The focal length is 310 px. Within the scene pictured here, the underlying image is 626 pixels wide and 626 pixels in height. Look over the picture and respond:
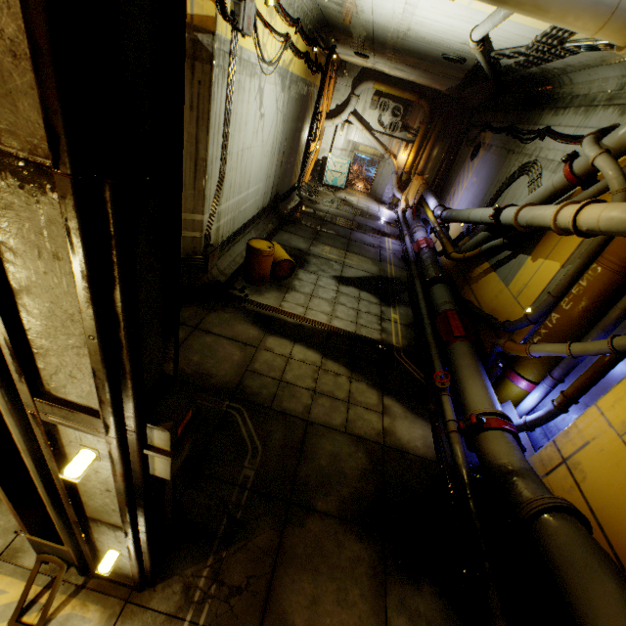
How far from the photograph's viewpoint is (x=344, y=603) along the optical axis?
3.89 meters

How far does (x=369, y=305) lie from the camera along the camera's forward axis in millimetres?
10094

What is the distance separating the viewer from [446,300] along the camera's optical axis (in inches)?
397

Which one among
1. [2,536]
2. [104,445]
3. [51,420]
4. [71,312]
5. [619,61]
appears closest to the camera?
[71,312]

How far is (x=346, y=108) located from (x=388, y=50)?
26.7 feet

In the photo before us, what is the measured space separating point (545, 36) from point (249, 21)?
5.91m

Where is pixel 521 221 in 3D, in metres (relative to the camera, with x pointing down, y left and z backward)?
(-2.06, -4.70, -7.05)

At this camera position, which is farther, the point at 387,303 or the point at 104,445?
the point at 387,303

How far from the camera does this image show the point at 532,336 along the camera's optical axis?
6.91 m

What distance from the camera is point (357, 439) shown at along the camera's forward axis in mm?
5875

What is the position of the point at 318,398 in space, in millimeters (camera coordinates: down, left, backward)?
(1759, -111, -6434)

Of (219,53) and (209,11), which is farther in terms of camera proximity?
(219,53)

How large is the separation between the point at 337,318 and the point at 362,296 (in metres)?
1.84

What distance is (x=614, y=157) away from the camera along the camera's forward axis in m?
5.95

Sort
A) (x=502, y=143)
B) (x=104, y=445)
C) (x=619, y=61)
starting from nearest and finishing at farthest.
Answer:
1. (x=104, y=445)
2. (x=619, y=61)
3. (x=502, y=143)

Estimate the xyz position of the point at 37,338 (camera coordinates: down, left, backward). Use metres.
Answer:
(0.13, 1.40, -1.59)

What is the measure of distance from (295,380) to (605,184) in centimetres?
724

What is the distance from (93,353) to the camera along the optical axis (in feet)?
4.88

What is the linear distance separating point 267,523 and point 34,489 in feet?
9.10

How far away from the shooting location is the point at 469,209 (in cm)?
1028

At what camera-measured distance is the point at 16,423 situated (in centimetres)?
194

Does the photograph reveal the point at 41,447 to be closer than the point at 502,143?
Yes

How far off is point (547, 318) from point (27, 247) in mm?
8186
